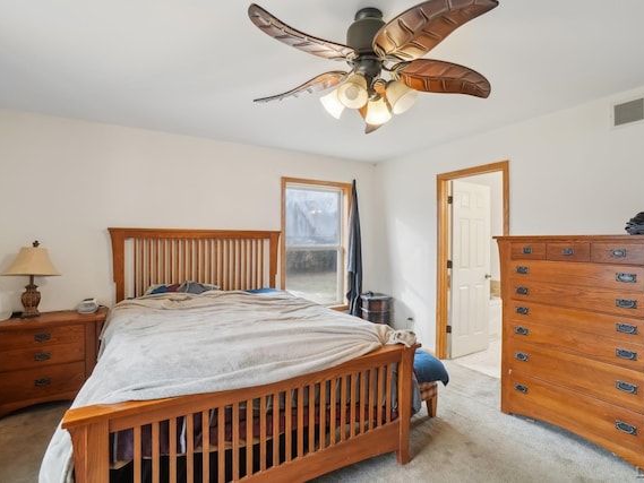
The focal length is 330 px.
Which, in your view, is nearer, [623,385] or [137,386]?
[137,386]

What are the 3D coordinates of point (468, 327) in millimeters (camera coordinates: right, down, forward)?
(1734, 1021, 3940)

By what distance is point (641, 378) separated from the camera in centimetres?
190

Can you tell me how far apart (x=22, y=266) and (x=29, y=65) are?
4.81 ft

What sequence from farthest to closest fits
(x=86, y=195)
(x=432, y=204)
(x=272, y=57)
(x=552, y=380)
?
(x=432, y=204) > (x=86, y=195) > (x=552, y=380) > (x=272, y=57)

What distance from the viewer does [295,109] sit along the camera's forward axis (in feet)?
8.92

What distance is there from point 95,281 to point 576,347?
388 centimetres

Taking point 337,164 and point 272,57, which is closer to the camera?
point 272,57

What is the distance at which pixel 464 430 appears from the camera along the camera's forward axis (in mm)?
2346

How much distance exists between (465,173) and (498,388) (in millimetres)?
2109

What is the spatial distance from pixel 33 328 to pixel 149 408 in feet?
6.36

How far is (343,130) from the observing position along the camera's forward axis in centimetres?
325

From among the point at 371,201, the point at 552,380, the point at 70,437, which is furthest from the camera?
the point at 371,201

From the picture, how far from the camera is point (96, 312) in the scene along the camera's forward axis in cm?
285

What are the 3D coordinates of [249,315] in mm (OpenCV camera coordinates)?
(-521, 530, 2399)

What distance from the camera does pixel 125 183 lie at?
3.19 metres

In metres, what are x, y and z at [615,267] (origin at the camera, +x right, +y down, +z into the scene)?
(1.78, 0.16, 2.01)

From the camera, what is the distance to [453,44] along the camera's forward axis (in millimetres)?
1810

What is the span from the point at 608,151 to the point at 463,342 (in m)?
2.39

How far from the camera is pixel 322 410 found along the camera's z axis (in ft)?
5.61

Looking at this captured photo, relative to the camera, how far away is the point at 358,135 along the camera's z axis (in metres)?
3.38

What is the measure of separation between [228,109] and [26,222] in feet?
6.45

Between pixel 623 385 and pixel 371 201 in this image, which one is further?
pixel 371 201
